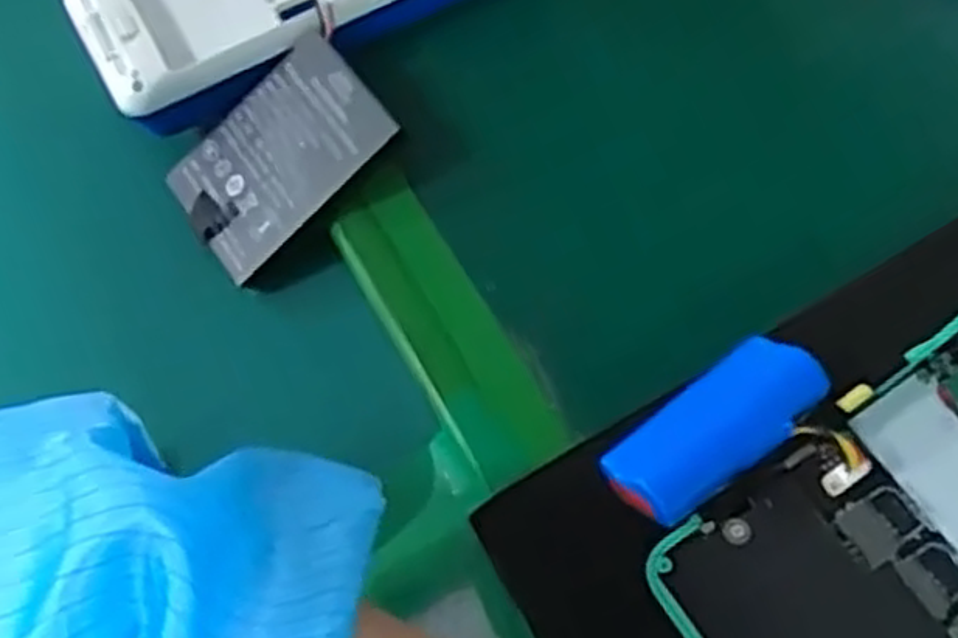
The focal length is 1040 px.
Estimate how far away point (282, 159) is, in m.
0.384
